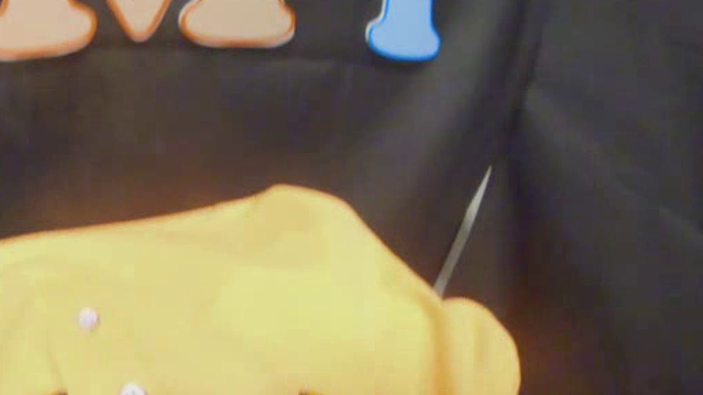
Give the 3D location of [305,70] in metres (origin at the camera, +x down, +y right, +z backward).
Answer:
(-0.173, -0.046, -0.517)

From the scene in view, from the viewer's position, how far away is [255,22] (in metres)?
0.45

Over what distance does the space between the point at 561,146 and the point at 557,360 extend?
46.8cm

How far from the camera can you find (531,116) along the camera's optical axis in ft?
2.94

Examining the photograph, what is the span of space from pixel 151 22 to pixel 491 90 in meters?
0.62

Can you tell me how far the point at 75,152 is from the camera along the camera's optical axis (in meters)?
0.38

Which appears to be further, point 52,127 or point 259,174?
point 259,174

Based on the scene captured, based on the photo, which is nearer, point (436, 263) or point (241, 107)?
point (241, 107)

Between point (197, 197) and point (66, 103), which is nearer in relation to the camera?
point (66, 103)

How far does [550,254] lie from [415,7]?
577 mm

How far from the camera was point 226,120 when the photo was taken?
1.562 ft

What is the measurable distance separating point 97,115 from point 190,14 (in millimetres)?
152

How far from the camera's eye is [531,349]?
2.792 feet

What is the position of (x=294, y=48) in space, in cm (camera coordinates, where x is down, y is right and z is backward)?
(-19.7, -5.5, -49.3)

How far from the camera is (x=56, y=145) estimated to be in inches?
14.45

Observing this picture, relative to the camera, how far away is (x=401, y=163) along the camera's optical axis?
691 millimetres

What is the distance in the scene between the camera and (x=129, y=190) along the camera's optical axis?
0.44 metres

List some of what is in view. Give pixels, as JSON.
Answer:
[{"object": "orange shirt", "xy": [110, 360]}]
